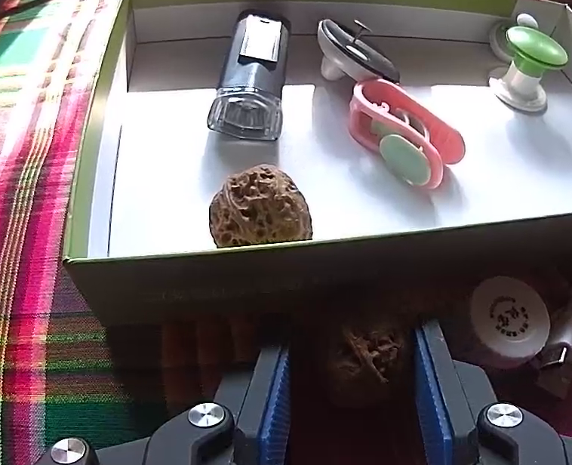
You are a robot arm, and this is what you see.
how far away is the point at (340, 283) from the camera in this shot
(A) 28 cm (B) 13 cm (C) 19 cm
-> (B)
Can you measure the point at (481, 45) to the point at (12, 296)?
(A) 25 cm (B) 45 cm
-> (A)
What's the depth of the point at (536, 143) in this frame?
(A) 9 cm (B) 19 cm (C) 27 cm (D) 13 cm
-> (B)
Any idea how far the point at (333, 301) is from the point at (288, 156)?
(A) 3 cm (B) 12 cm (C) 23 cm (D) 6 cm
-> (D)
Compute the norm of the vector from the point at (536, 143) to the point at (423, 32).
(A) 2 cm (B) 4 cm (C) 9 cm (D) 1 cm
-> (C)
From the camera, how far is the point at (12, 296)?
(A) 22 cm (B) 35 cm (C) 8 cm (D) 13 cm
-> (D)
